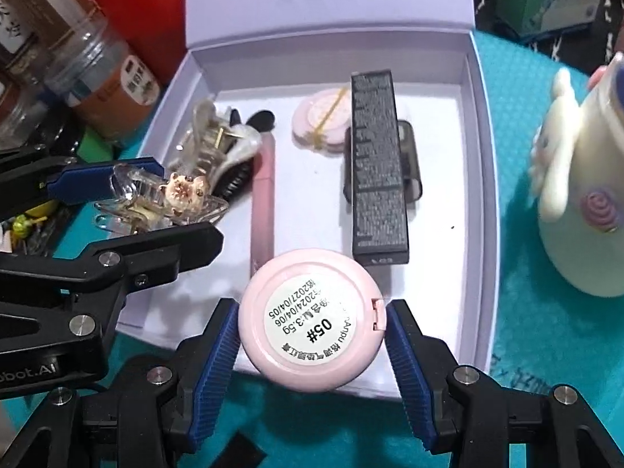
To pick up the round pink compact at (312,314), how wide is it across? (in centimetres) Digits only.
4.7
What's the z-distance of the round pink compact at (312,314) from the camera? (in centimetres) Digits only.
10.7
